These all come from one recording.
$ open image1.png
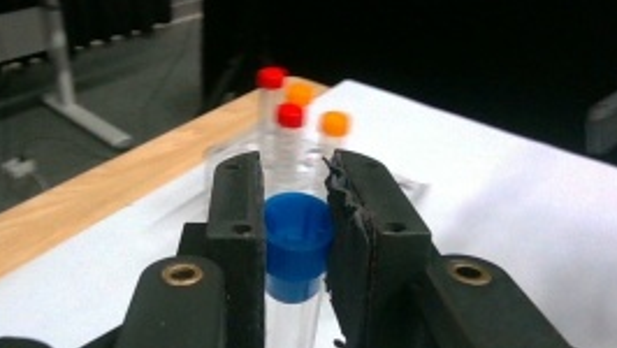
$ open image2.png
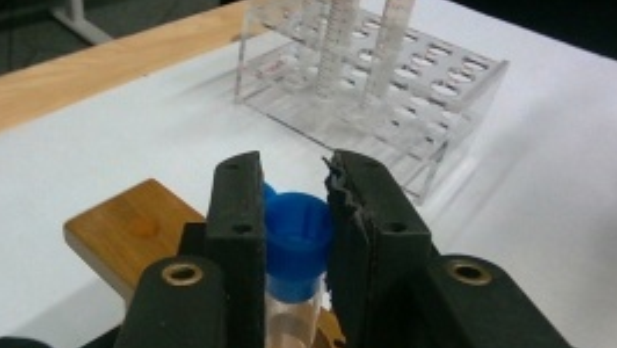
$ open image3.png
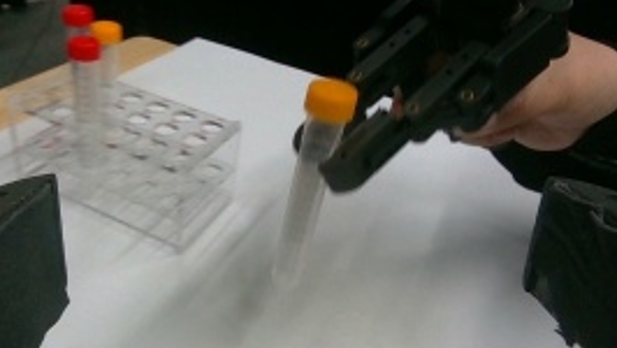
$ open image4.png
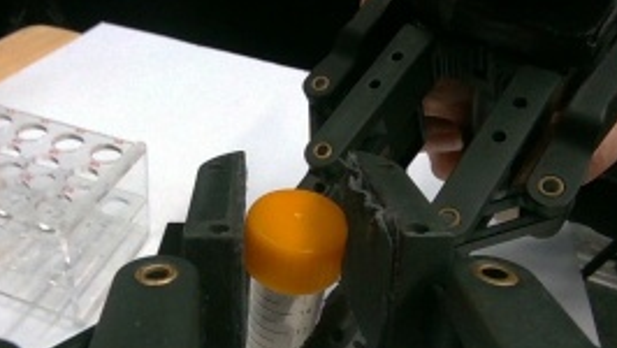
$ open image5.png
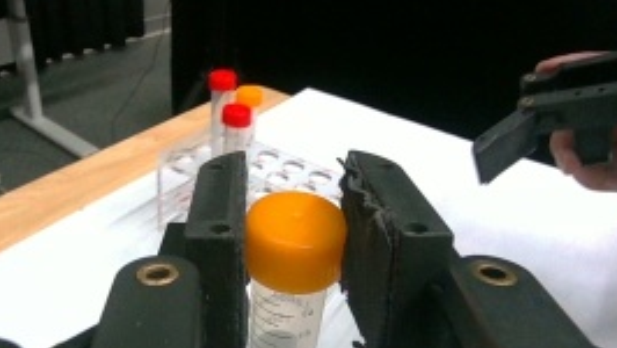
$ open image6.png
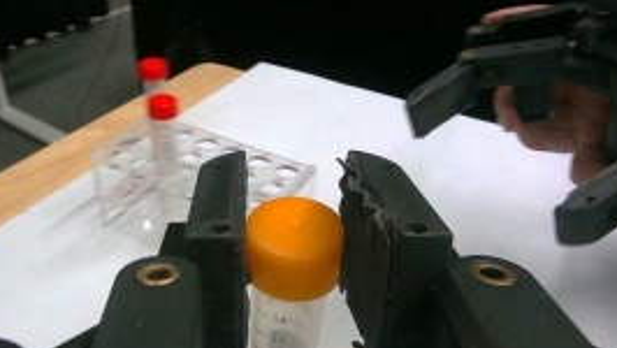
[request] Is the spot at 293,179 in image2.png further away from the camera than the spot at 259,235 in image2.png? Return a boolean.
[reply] true
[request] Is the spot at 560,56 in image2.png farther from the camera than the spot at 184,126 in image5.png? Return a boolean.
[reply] false
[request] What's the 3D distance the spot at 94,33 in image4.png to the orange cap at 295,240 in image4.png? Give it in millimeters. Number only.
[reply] 543
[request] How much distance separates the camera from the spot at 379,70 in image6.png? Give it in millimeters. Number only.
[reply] 1108
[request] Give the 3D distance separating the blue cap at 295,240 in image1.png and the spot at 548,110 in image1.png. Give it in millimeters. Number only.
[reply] 1000
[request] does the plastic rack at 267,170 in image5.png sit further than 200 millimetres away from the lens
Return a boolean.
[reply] true
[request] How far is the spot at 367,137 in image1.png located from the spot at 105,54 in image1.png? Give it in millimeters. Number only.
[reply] 2102
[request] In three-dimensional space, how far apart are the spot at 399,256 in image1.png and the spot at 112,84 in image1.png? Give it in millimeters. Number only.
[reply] 2210
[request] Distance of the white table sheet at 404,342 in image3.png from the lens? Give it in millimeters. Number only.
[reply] 325
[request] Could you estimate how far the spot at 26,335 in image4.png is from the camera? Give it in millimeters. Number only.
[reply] 244
